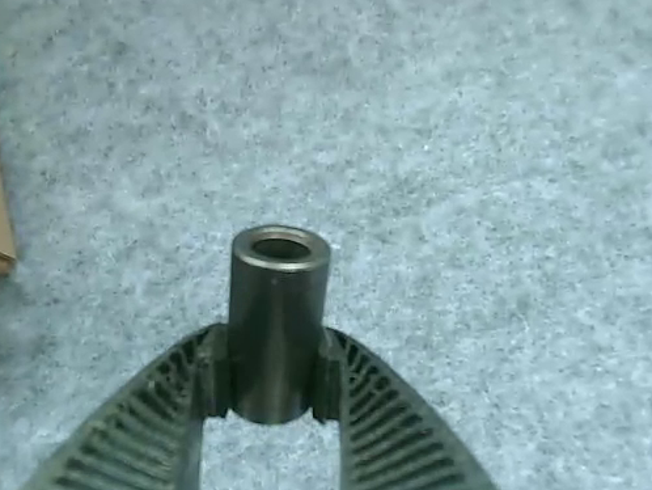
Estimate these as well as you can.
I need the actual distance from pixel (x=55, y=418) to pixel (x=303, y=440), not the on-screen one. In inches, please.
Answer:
3.1 inches
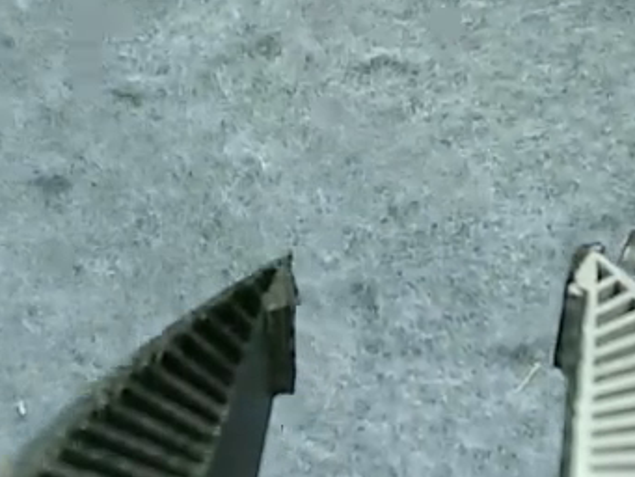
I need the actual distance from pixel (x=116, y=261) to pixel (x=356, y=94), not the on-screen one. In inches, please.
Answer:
2.7 inches
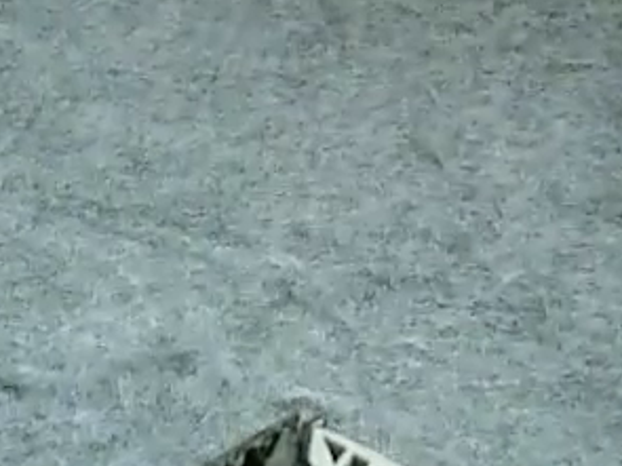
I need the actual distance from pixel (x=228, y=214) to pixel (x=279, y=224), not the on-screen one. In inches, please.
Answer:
0.5 inches
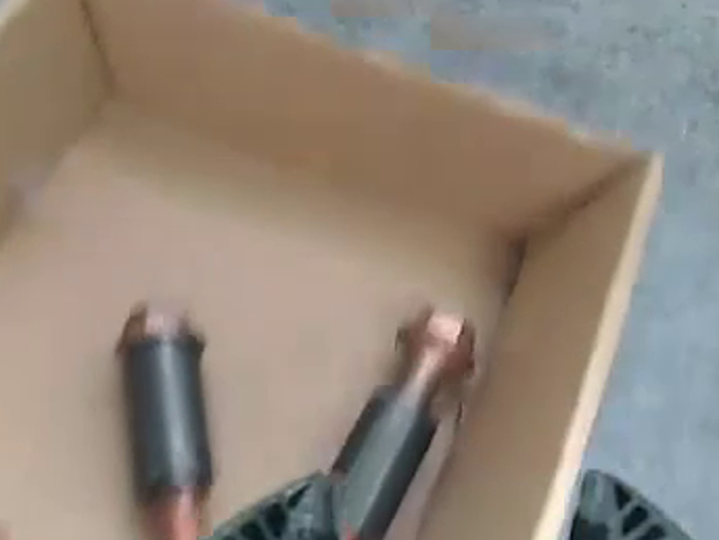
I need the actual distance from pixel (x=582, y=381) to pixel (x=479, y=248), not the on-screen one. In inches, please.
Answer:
3.1 inches
